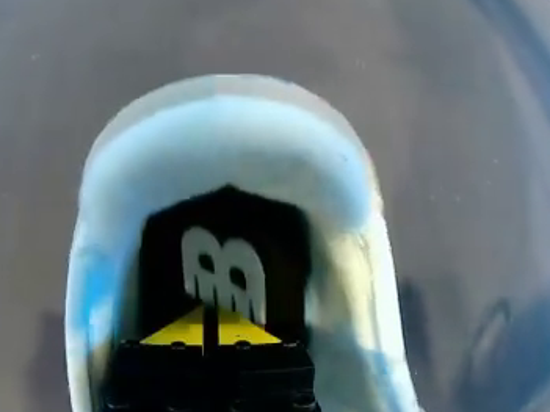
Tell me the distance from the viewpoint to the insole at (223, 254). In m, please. 0.109 m
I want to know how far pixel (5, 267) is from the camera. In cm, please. 12.8 cm
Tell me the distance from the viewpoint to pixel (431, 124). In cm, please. 18.9 cm
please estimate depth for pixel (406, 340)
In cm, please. 16.9 cm
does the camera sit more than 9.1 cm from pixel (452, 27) Yes
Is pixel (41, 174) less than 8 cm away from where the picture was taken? No
